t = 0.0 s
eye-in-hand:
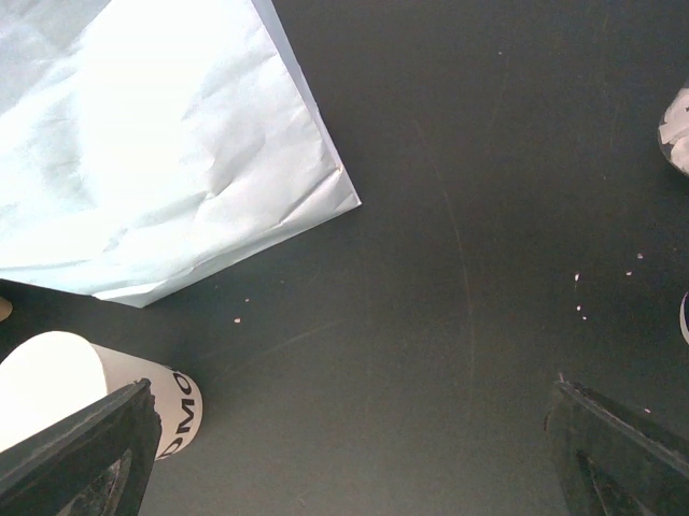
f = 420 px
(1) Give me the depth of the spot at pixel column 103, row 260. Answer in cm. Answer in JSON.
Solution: {"value_cm": 24.9}
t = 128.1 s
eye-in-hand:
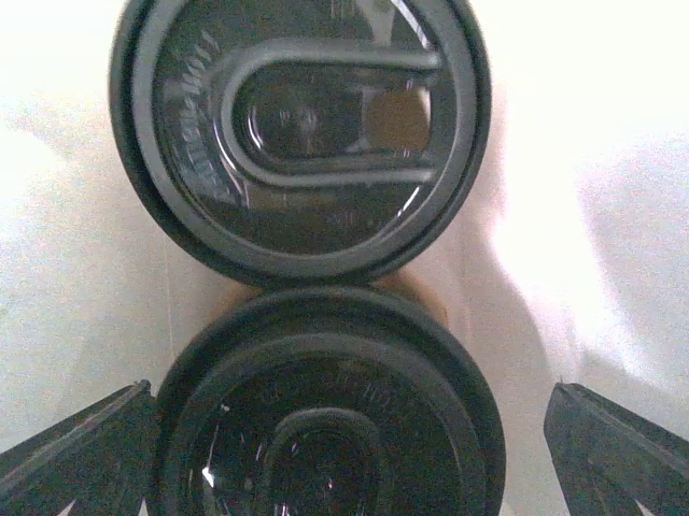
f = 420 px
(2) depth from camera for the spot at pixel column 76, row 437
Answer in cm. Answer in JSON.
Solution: {"value_cm": 7.0}
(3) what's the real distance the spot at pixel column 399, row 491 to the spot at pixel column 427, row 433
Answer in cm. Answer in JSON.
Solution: {"value_cm": 1.7}
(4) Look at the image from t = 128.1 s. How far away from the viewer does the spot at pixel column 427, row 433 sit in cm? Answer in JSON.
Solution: {"value_cm": 10.3}
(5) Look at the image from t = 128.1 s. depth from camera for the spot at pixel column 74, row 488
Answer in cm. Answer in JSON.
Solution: {"value_cm": 6.8}
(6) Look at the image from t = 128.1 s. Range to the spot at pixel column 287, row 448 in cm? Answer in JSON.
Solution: {"value_cm": 10.3}
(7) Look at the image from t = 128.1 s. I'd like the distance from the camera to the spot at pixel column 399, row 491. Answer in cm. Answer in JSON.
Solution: {"value_cm": 10.6}
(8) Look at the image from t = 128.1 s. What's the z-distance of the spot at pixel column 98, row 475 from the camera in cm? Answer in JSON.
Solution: {"value_cm": 7.4}
